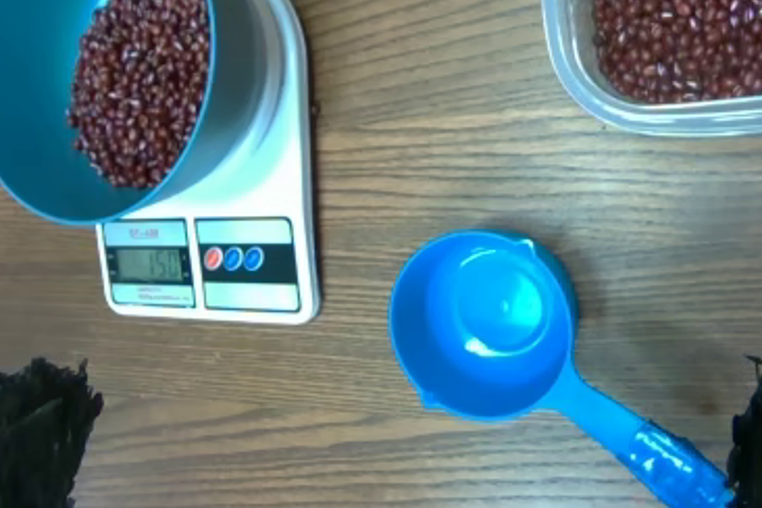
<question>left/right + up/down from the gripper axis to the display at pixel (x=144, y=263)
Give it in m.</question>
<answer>left by 0.174 m / down by 0.163 m</answer>
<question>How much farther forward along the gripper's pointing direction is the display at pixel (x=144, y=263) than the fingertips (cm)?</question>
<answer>27.8 cm</answer>
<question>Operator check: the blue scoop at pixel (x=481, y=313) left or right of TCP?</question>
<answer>right</answer>
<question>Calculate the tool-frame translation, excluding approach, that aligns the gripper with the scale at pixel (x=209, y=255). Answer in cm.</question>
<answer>left by 12.8 cm / down by 14.8 cm</answer>
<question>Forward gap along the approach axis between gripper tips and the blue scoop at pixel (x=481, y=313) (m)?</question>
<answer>0.211 m</answer>
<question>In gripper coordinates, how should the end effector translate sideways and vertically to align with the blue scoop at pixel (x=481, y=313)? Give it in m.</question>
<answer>right by 0.029 m / down by 0.147 m</answer>
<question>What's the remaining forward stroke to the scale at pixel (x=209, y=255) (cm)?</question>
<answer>26.5 cm</answer>
